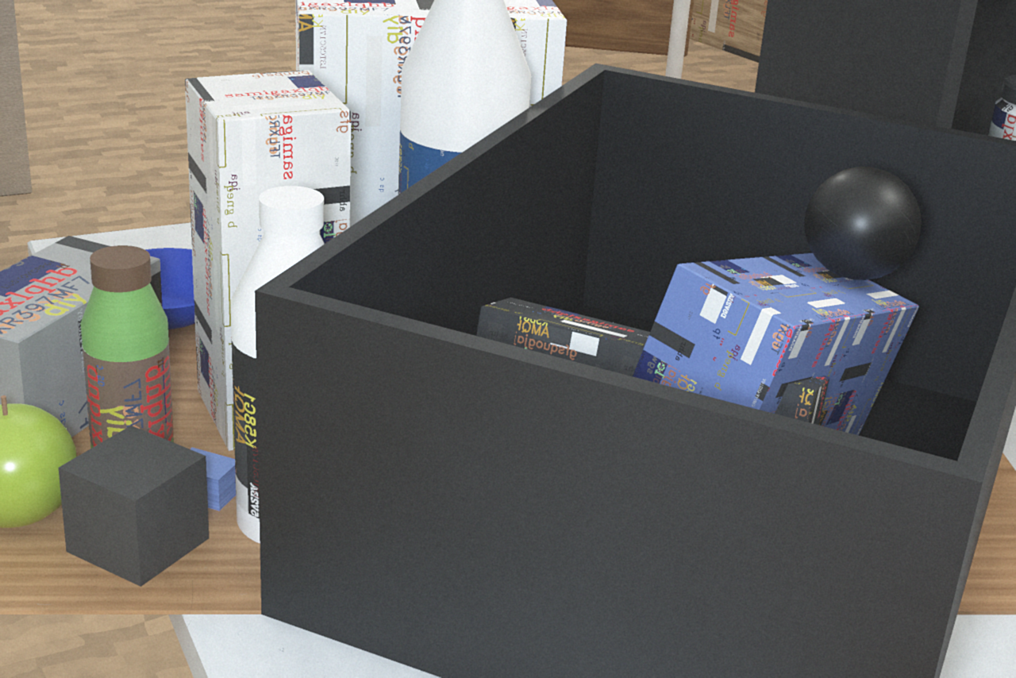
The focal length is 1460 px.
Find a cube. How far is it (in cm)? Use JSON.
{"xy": [134, 504], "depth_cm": 68.3}
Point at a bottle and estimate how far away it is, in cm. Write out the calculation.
Location: (125, 348)
Endpoints: (118, 245), (131, 425)
Size in the image = √((131 − 118)² + (425 − 245)²) = 180 px
Physical size ≈ 9.5 cm
Depth = focal length × physical size / size in the image = 1460 × 9.5 / 180 = 77.1 cm
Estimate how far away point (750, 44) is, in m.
4.681
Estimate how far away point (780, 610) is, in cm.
56.8
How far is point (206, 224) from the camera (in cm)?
78.6
